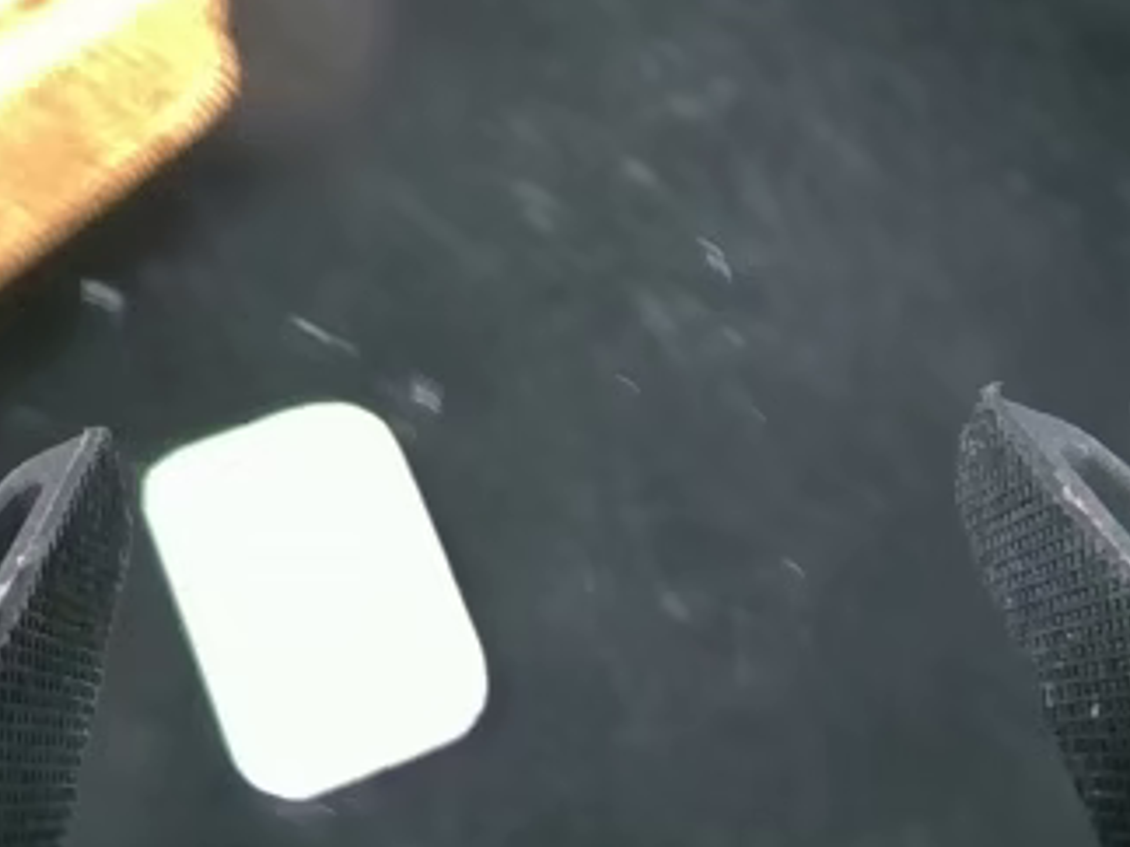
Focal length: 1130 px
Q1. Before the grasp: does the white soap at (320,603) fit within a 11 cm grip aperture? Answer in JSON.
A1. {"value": true}

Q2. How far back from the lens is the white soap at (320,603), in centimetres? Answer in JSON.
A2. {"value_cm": 27.5}

